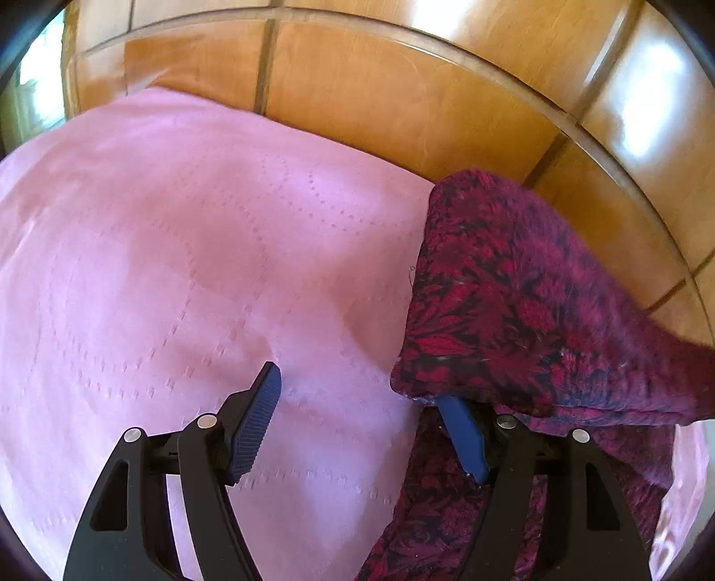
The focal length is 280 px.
Which is closer to where the photo was taken from, the pale pink quilted bedspread at [188, 250] or the spot at pixel [404, 471]?
The spot at pixel [404, 471]
Compare the spot at pixel [359, 406] with the glossy orange-brown wooden panelled headboard at [401, 102]: which one is closer to the camera?
The spot at pixel [359, 406]
Which sits further from the lens, the spot at pixel [171, 176] or the spot at pixel [514, 174]?
The spot at pixel [514, 174]
Say the depth of the spot at pixel [179, 263]. Measure in m.
0.142 meters
